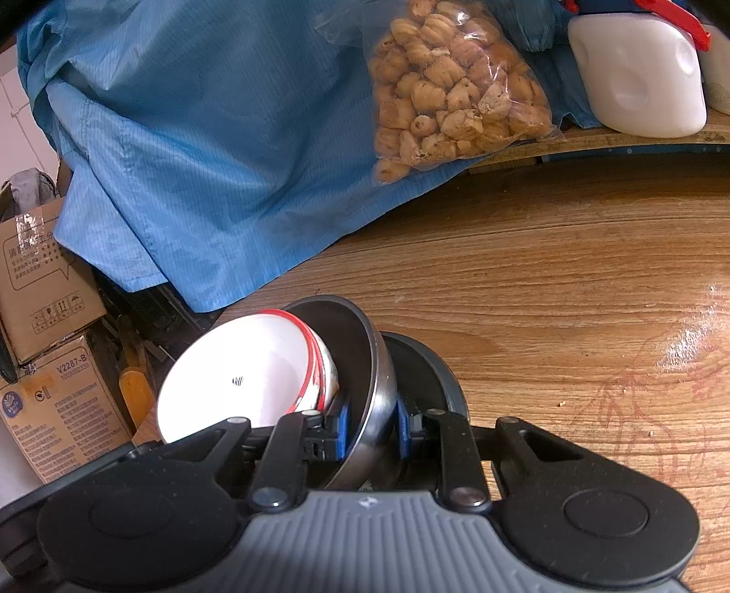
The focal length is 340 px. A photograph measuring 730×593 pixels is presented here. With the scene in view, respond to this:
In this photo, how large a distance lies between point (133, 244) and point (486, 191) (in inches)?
16.99

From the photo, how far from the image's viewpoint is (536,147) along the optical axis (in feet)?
0.76

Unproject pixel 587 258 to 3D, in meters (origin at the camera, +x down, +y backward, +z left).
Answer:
(-0.042, -0.208, -0.160)

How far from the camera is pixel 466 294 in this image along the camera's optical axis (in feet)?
0.81

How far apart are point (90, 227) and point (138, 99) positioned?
170mm

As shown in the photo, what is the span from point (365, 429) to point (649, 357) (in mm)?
156

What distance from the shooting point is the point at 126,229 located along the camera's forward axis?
335mm

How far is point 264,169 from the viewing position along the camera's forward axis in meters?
0.40

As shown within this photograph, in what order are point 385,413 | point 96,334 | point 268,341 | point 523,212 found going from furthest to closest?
1. point 96,334
2. point 523,212
3. point 268,341
4. point 385,413

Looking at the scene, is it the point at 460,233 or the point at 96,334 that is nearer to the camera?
the point at 460,233

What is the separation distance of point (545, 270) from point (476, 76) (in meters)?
0.16

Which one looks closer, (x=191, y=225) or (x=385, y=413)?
(x=385, y=413)

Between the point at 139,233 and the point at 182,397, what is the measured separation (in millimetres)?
313

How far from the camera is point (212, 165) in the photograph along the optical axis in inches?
14.47

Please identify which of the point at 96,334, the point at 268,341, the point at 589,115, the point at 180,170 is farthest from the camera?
the point at 96,334

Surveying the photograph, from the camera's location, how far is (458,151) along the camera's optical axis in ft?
0.79

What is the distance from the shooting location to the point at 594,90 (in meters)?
0.17

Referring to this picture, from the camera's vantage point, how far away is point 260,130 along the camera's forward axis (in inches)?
13.64

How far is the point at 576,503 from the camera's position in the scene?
47 mm

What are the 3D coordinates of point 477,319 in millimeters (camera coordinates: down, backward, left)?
(2, -223, -74)

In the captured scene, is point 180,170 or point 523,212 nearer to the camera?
point 523,212

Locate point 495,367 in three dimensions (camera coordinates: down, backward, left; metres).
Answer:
(0.030, -0.189, -0.075)

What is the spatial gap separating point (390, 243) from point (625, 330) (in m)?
0.26
